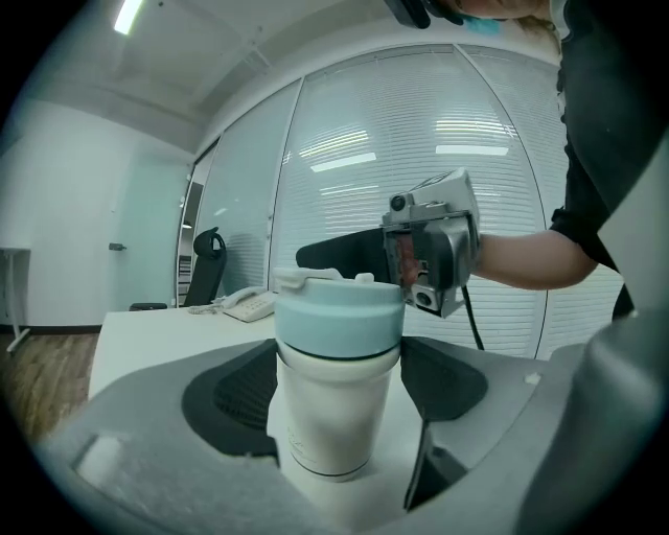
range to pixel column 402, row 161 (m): 0.496
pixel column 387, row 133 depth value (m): 0.519
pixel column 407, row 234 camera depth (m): 0.156
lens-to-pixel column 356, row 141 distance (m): 0.570
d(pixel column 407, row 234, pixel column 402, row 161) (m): 0.514
